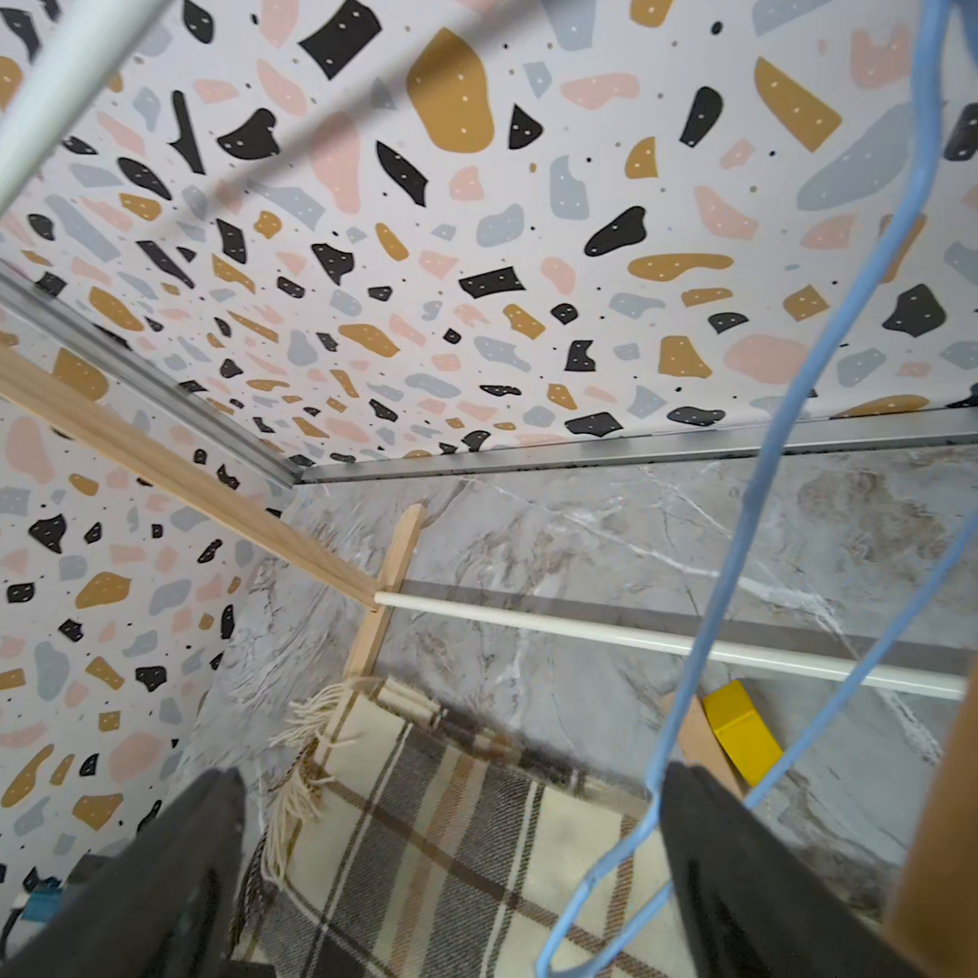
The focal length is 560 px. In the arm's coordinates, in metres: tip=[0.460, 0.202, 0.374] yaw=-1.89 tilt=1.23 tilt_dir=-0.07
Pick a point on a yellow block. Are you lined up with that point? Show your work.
Yellow block: pixel (741, 732)
Going straight down, the gripper lands at: (806, 918)
Offset right in the picture ≈ -0.002 m
Offset up in the picture ≈ 0.089 m
Picture right, in the arm's axes = (cos(yaw), sin(yaw)) = (cos(-1.89), sin(-1.89)) = (-0.314, -0.949)
Picture up, in the arm's axes = (-sin(yaw), cos(yaw)) = (0.949, -0.314)
Move = offset right · picture right + offset up · picture up = -0.002 · (-0.314, -0.949) + 0.089 · (0.949, -0.314) = (0.085, -0.026) m
Goal = tip + move = (0.460, 0.202) + (0.085, -0.026) = (0.545, 0.176) m
Distance to move = √(0.085² + (-0.026)²) = 0.089 m
Lined up (within 0.02 m)? 0.089 ≥ 0.02, so no
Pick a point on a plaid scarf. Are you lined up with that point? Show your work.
Plaid scarf: pixel (437, 835)
Going straight down, the gripper lands at: (806, 918)
Offset right in the picture ≈ -0.235 m
Offset up in the picture ≈ 0.053 m
Picture right, in the arm's axes = (cos(yaw), sin(yaw)) = (cos(-1.89), sin(-1.89)) = (-0.314, -0.949)
Picture up, in the arm's axes = (-sin(yaw), cos(yaw)) = (0.949, -0.314)
Move = offset right · picture right + offset up · picture up = -0.235 · (-0.314, -0.949) + 0.053 · (0.949, -0.314) = (0.124, 0.206) m
Goal = tip + move = (0.460, 0.202) + (0.124, 0.206) = (0.584, 0.408) m
Distance to move = √(0.124² + 0.206²) = 0.240 m
Lined up (within 0.02 m)? 0.240 ≥ 0.02, so no
